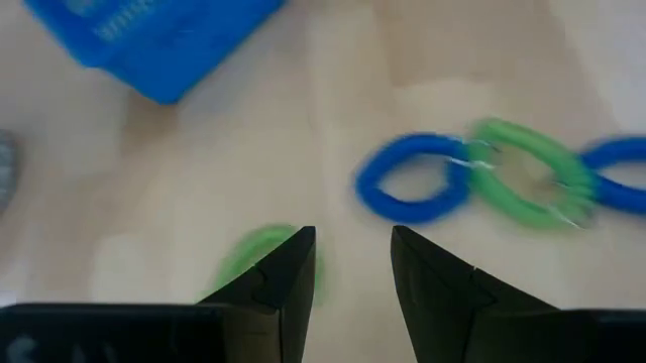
if the gripper stays where it is, does the blue keychain at column 420, row 211 have to go left to line up with it?
A) Yes B) No
A)
Which way along the image's horizontal axis does the separate green keychain at column 563, row 213 need to go to meet the blue keychain at column 420, row 211? Pick left or right.
A) left B) right
A)
Does moving the gripper forward 2 inches result in the fingertips passing the separate green keychain at column 563, row 213?
A) No B) Yes
B)
